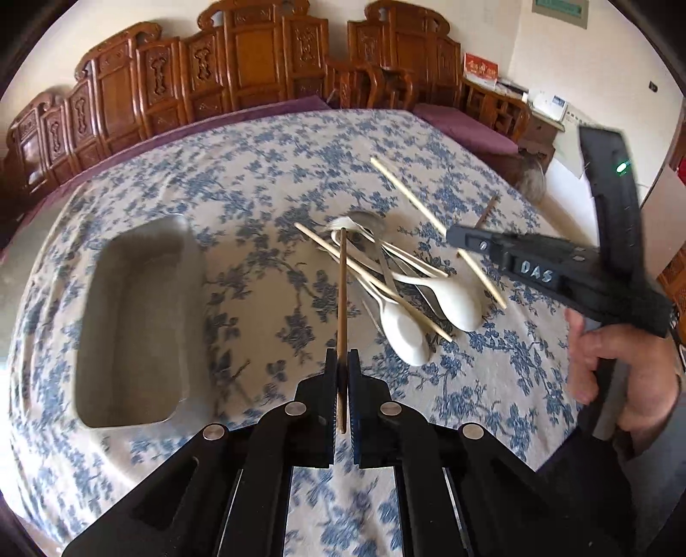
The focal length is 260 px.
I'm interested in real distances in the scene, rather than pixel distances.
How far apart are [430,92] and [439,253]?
4.561 ft

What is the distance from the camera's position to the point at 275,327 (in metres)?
0.222

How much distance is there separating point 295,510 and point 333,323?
0.158 metres

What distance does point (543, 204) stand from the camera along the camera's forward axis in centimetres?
133.3

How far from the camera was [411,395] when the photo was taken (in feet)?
0.632

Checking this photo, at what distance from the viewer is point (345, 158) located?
0.405 m

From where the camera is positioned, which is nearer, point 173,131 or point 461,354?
point 461,354

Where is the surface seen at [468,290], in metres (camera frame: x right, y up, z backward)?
(0.116, 0.001, -0.223)

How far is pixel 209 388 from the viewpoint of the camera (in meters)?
0.175

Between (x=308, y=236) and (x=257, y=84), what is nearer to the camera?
(x=308, y=236)

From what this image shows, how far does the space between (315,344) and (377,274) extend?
9.4 centimetres

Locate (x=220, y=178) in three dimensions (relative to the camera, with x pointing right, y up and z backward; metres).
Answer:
(-0.195, 0.181, -0.360)

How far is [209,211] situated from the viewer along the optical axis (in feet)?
1.016

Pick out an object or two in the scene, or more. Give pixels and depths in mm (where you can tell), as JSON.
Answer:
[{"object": "grey tray", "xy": [141, 321], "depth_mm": 211}, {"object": "pale chopstick", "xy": [433, 223], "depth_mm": 316}, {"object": "dark brown chopstick", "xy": [343, 300]}, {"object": "metal spoon", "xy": [369, 220], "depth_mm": 287}]

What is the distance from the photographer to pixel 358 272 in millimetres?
246

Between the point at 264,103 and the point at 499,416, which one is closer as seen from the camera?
the point at 499,416

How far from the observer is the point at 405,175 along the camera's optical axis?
15.17 inches

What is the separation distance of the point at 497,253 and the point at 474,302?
8.2cm
